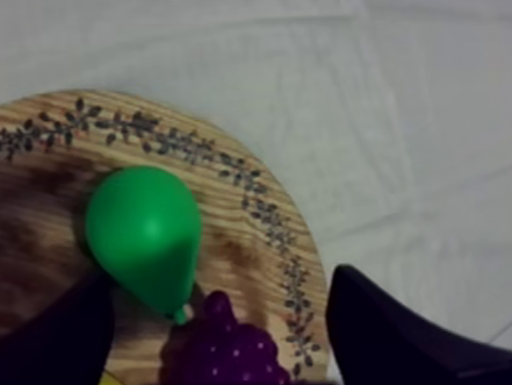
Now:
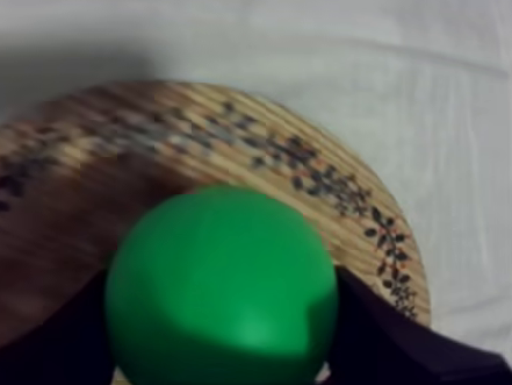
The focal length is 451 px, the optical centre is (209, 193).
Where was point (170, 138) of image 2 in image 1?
[40, 137]
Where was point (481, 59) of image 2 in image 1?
[315, 12]
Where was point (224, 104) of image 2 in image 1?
[76, 101]
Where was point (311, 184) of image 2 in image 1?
[158, 146]
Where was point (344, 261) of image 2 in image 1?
[206, 202]
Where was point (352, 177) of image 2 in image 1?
[194, 132]
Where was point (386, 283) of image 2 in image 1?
[253, 214]
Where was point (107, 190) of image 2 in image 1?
[3, 184]
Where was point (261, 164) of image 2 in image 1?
[114, 139]
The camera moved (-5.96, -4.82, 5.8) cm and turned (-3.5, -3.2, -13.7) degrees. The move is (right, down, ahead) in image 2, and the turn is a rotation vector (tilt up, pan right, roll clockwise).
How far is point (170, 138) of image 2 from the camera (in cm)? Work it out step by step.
In image 1: (40, 137)
Lens distortion: too large to triangulate
Estimated depth: about 21.0 cm
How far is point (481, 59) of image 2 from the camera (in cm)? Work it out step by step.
In image 1: (315, 12)
Lens distortion: too large to triangulate
Estimated depth: about 28.8 cm
